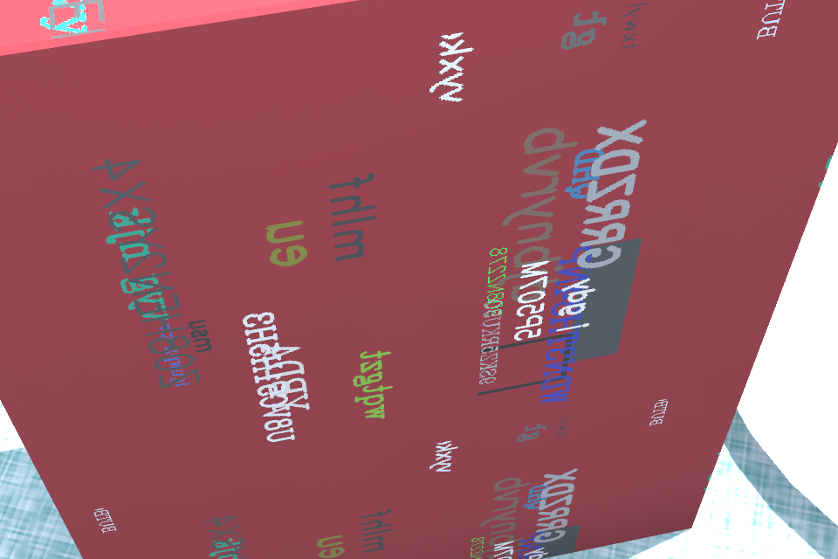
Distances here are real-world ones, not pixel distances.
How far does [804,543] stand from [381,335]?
0.17 meters

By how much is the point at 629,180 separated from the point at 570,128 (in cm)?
2.0

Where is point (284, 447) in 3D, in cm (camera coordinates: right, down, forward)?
(-2.8, 3.5, 28.6)

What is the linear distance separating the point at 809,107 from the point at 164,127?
0.11m

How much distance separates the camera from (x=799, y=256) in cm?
41.2

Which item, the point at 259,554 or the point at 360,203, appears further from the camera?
the point at 259,554

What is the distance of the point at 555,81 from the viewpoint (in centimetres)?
21.0

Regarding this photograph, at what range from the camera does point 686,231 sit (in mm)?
251

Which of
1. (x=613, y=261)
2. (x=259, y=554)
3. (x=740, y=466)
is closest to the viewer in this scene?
(x=613, y=261)

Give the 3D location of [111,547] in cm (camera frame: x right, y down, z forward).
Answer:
(-6.9, 6.0, 30.6)

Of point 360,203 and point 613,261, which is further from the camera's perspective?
point 613,261

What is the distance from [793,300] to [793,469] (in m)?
0.06

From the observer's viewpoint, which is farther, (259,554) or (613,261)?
(259,554)

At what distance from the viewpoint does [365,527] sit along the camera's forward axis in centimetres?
32.7

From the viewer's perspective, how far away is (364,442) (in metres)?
0.29

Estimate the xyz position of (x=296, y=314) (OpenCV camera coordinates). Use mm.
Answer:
(-22, 6, 246)

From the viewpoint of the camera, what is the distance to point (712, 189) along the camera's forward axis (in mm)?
242

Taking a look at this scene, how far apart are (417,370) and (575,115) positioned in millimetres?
74

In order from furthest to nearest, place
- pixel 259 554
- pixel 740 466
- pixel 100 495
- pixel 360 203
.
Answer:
pixel 740 466, pixel 259 554, pixel 100 495, pixel 360 203

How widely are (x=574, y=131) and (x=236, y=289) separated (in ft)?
0.21

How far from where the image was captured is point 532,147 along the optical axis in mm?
221

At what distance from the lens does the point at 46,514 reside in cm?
37.5

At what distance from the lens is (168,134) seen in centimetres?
20.1
